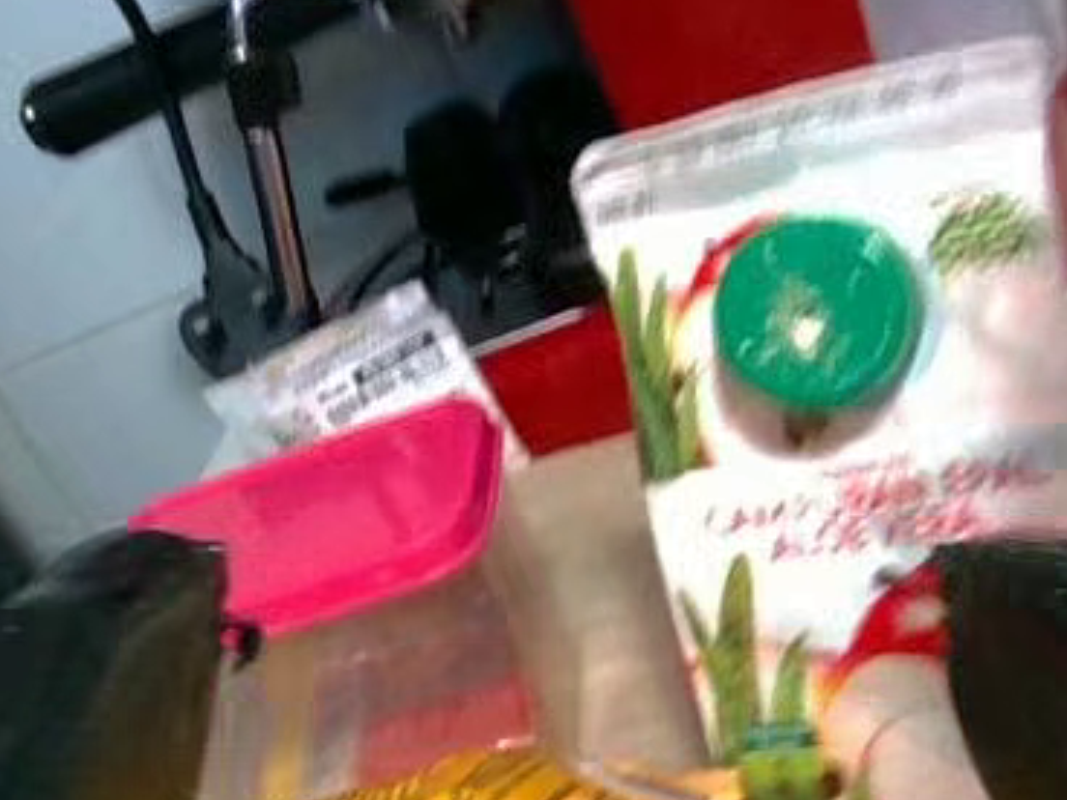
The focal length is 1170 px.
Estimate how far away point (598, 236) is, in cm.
18.5
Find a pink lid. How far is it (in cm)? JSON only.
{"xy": [366, 514], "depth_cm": 23.0}
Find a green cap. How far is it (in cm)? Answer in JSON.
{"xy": [819, 297], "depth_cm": 17.2}
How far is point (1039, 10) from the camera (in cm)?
31.1
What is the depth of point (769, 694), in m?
0.186
